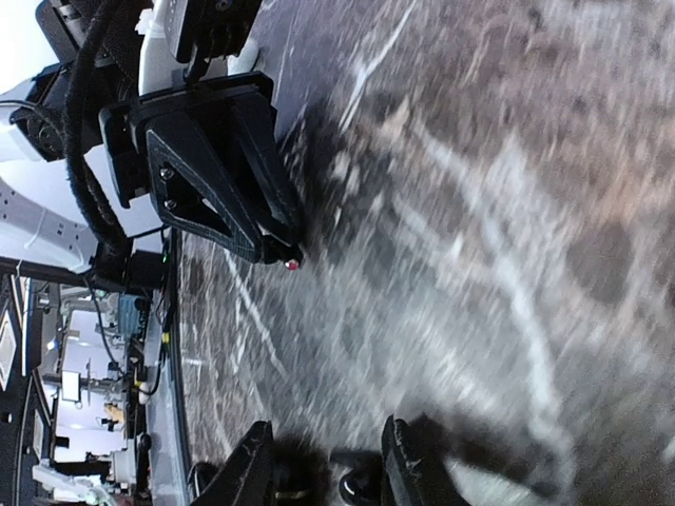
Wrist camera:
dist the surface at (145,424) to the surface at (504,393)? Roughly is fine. 37 inches
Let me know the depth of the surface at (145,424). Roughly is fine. 30 inches
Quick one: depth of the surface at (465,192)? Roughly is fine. 4 inches
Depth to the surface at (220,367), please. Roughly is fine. 10 inches
